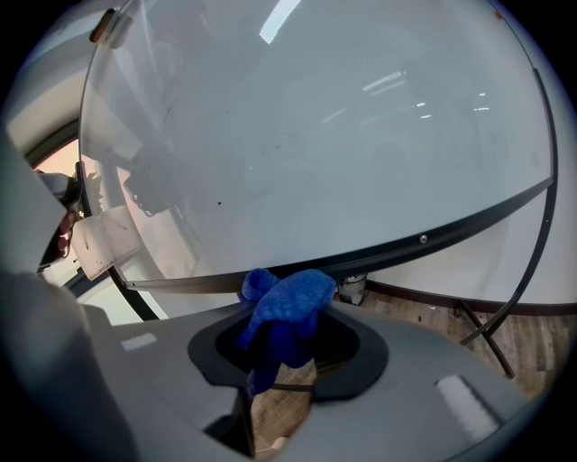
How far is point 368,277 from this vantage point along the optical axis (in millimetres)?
909

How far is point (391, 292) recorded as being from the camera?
795 millimetres

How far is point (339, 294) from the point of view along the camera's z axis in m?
0.92

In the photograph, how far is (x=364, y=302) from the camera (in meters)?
0.84

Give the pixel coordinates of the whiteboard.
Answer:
(316, 135)
